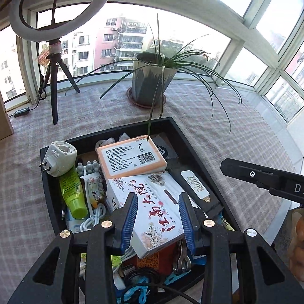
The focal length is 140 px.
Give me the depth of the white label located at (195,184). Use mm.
That's 258 mm.
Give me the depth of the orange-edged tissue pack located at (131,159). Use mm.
That's 247 mm.
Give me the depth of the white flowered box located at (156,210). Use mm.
That's 181 mm.
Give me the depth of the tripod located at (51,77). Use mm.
That's 255 mm.
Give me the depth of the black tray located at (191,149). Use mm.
That's 316 mm.
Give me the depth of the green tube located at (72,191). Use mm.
That's 199 mm.
